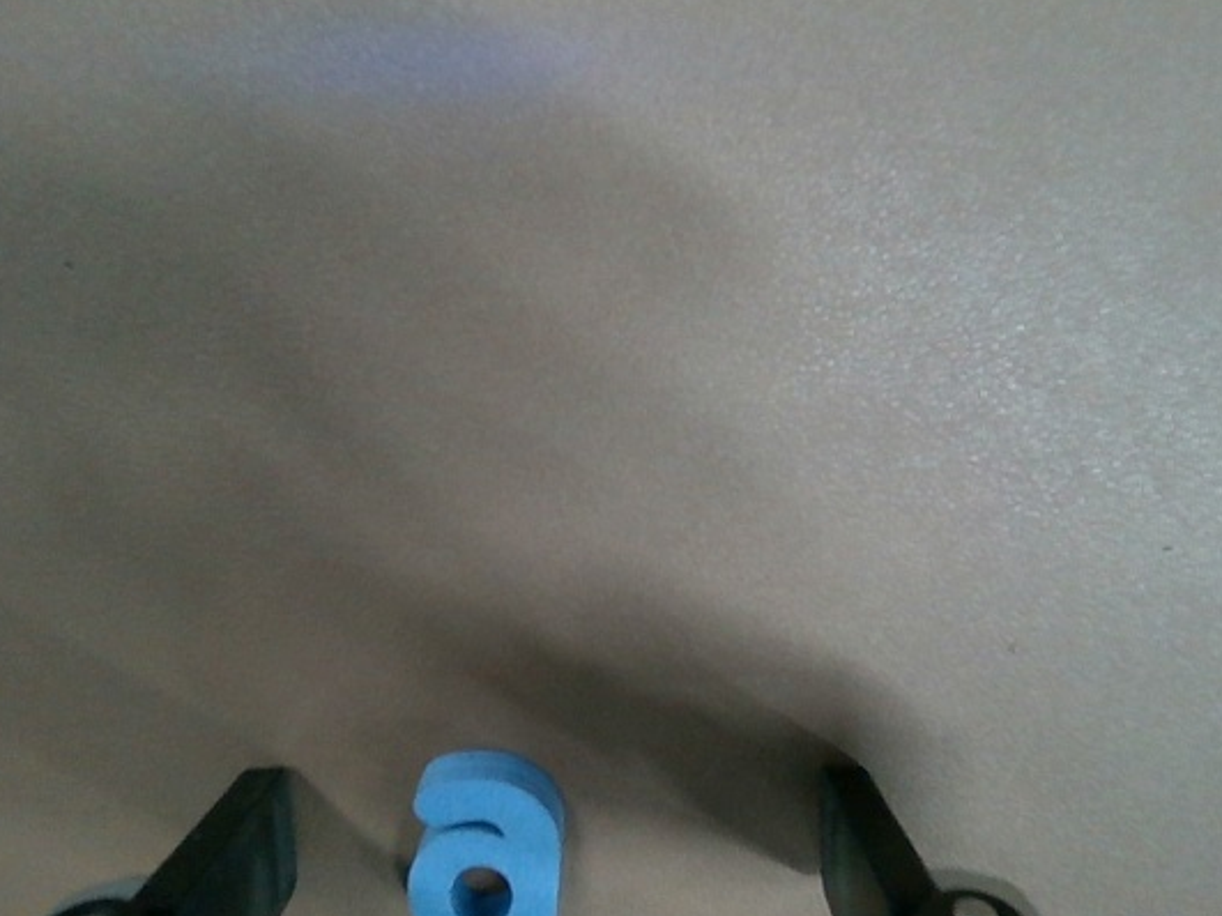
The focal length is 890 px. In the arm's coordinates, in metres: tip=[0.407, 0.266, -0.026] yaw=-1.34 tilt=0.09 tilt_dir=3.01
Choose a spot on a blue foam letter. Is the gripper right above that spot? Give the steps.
Blue foam letter: pixel (489, 811)
Spot straight below the gripper: (556, 776)
Offset right in the picture ~ -0.008 m
Offset up in the picture ~ 0.011 m (measured in the arm's xy plane; from this camera angle, the point appears below the landing spot)
Picture right, in the arm's axes = (cos(yaw), sin(yaw)) = (cos(-1.34), sin(-1.34)) = (0.229, -0.973)
Picture up, in the arm's axes = (-sin(yaw), cos(yaw)) = (0.973, 0.229)
Move = offset right * picture right + offset up * picture up = -0.008 * (0.229, -0.973) + 0.011 * (0.973, 0.229) = (0.009, 0.010) m
New position = tip + move = (0.407, 0.266) + (0.009, 0.010) = (0.416, 0.276) m
Length of the move = sqrt(0.009**2 + 0.010**2) = 0.013 m
Lined up (within 0.02 m)? 0.013 < 0.02, so yes
